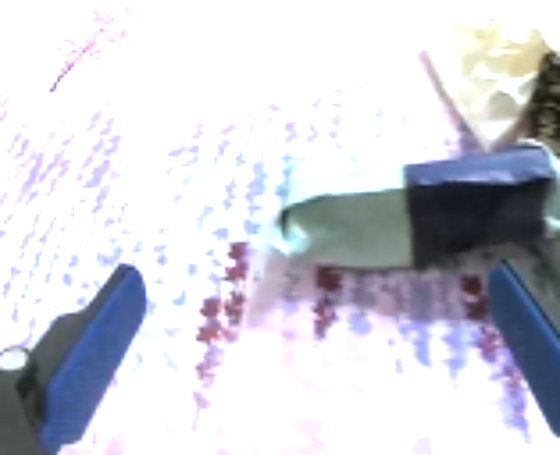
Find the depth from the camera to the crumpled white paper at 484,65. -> 0.191 metres from the camera.
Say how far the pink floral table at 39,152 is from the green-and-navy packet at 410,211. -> Around 0.212 metres.
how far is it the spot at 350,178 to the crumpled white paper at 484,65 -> Straight line: 0.105 metres.
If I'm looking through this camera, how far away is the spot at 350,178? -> Its depth is about 0.160 metres.
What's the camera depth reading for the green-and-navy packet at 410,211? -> Maybe 0.153 metres.
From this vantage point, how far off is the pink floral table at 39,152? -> The camera is 0.230 metres from the pink floral table at 39,152.
